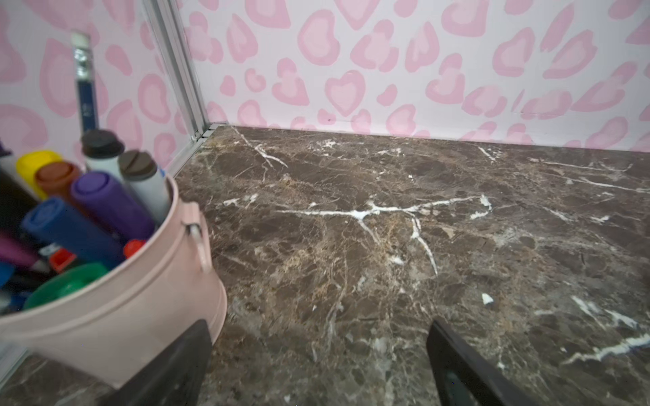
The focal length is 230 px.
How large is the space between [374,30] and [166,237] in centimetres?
40.4

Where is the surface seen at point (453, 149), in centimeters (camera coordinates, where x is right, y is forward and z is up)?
(23.6, 39.4, 8.6)

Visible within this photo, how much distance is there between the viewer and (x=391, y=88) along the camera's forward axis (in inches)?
16.13

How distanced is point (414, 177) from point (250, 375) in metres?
0.298

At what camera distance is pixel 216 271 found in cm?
22.3

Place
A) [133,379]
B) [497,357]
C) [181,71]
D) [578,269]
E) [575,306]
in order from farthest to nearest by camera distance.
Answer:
[181,71] > [578,269] > [575,306] > [497,357] > [133,379]

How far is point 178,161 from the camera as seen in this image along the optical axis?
348 mm

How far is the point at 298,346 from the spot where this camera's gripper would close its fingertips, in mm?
102

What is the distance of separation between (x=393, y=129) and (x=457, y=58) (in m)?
0.141

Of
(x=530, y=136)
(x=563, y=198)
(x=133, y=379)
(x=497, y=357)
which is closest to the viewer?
(x=133, y=379)

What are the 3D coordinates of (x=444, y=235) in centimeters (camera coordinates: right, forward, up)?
(14.6, 26.0, -3.5)

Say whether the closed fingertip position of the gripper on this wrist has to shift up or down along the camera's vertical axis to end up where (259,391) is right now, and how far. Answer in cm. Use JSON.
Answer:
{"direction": "down", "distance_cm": 7.2}

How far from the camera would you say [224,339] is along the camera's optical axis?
18.1cm

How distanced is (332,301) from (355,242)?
68 mm

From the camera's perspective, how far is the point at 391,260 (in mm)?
235

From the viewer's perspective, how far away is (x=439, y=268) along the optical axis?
0.753ft

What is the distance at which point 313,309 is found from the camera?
0.653 ft

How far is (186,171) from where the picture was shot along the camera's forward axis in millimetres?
334

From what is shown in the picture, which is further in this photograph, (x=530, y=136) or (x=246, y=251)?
(x=530, y=136)

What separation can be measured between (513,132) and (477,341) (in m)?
0.424

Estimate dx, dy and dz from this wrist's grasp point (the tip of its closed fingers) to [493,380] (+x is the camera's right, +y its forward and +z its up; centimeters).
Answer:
(5.0, -3.1, 0.5)

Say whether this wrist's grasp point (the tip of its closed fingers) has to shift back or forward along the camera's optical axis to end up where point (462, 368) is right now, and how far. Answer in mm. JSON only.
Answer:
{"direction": "back", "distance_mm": 23}

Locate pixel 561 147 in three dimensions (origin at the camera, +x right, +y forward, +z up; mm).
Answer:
(437, 405, 93)

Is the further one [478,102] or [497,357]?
[478,102]

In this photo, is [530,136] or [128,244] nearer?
[128,244]

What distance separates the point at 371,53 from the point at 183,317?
42.1 cm

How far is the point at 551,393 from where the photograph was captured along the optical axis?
0.531 ft
